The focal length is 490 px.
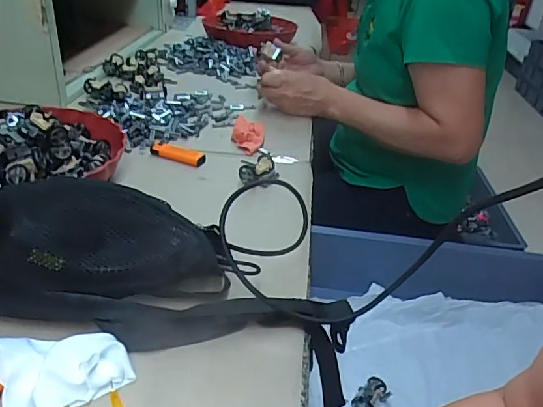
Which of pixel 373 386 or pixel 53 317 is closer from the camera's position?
pixel 53 317

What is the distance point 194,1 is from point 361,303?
119.9 centimetres

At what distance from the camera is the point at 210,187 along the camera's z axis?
0.662m

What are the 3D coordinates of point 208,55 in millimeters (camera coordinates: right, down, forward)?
(-144, -338, 1121)

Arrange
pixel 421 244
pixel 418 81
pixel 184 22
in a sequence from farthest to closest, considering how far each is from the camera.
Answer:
1. pixel 184 22
2. pixel 421 244
3. pixel 418 81

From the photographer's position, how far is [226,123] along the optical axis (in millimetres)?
834

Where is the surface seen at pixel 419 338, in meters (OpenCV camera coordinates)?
(0.239, 0.219, 0.792)

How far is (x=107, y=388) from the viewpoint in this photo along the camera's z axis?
370 mm

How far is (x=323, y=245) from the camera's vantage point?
0.835 metres

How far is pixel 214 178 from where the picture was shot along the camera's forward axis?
2.173 feet

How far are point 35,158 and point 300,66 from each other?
593mm

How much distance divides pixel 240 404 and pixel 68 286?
0.579ft

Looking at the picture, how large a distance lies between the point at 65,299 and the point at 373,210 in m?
0.588

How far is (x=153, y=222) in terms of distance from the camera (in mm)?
445

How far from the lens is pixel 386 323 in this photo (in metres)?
0.798

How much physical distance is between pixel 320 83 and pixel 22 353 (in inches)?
25.12

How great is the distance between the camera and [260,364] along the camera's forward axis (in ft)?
1.331

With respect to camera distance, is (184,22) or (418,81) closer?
(418,81)

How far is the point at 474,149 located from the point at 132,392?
664 millimetres

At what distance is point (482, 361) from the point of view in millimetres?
770

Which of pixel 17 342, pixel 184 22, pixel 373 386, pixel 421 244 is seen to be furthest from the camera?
pixel 184 22

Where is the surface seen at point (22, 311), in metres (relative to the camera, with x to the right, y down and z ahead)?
(-0.213, 0.093, 0.419)

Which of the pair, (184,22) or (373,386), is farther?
(184,22)
